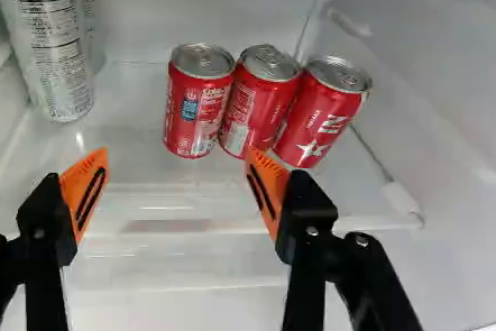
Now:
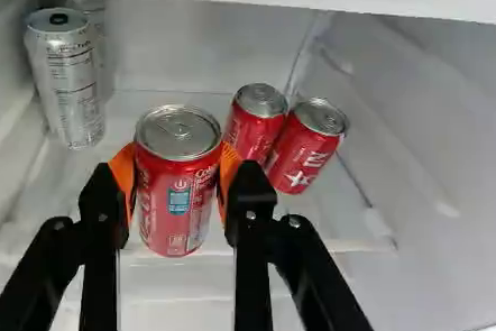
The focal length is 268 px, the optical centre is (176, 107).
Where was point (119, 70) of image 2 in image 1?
[110, 38]
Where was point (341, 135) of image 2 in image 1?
[363, 93]
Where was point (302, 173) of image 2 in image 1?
[316, 142]
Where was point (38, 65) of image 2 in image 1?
[9, 13]
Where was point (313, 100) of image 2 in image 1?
[328, 59]
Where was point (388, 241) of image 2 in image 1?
[415, 218]
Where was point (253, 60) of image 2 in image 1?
[257, 27]
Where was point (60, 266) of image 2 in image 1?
on the gripper
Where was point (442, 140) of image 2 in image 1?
[481, 98]
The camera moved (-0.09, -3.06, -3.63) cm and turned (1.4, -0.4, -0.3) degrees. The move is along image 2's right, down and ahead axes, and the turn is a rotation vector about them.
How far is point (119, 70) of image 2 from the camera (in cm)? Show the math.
In image 1: (110, 38)
Lens distortion: small
Corrected for the turn = (110, 38) rotated by (-1.4, 0.4, 0.3) degrees = (113, 45)
Parallax in y = 45 - 70 = -25 px
Pixels from centre = 45 - 107 = -62 px
Depth = (focal length · move down - pixels from centre · move ahead) / parallax = (268 · (-3.06) - (-62) · (-3.63)) / (-25) = (-820.08 - 225.06) / (-25) = -1045.14 / (-25) = 41.8 cm
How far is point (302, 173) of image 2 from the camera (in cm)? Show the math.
In image 1: (316, 142)
Lens distortion: small
Corrected for the turn = (316, 142) rotated by (-1.4, 0.4, 0.3) degrees = (319, 150)
Parallax in y = 150 - 173 = -23 px
Pixels from centre = 150 - 107 = 43 px
Depth = (focal length · move down - pixels from centre · move ahead) / parallax = (268 · (-3.06) - 43 · (-3.63)) / (-23) = (-820.08 - (-156.09)) / (-23) = -663.99 / (-23) = 28.9 cm
